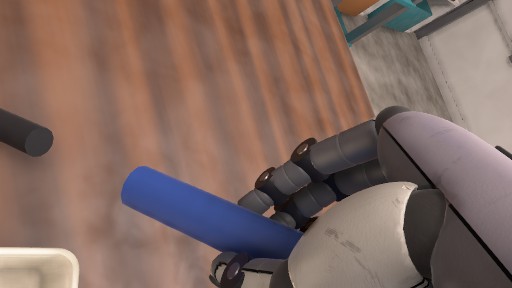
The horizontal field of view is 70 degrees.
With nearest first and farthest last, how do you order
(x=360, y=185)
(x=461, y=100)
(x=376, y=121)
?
(x=376, y=121), (x=360, y=185), (x=461, y=100)

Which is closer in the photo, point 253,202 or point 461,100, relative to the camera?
point 253,202

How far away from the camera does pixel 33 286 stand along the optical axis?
0.636 feet

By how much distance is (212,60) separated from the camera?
1.167 ft

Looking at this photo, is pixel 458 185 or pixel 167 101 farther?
pixel 167 101

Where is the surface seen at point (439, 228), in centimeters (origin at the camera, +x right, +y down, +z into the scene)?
(3.6, 1.6, 7.1)

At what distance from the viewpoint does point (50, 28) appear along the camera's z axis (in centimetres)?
25.5

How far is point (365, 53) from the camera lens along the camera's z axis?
2.660 meters

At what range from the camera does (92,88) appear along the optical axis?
0.261 meters

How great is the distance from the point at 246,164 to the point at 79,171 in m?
0.146

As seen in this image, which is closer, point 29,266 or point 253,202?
point 253,202

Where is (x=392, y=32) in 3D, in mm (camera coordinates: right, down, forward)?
(1198, -978, 3237)

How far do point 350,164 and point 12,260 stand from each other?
154 millimetres

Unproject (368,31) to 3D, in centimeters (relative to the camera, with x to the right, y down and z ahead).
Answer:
(54.3, -54.3, 178.0)

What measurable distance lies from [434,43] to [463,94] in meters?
0.577

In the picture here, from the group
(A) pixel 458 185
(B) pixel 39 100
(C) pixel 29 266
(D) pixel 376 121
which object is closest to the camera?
(A) pixel 458 185

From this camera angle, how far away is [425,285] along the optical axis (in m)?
0.075

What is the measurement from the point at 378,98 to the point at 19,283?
2569 millimetres

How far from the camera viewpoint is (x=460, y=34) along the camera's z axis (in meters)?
3.469

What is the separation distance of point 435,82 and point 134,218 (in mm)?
3874

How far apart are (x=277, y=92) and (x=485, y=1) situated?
12.135ft

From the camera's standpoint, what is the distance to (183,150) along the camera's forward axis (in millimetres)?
296

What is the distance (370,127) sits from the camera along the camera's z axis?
0.121 meters
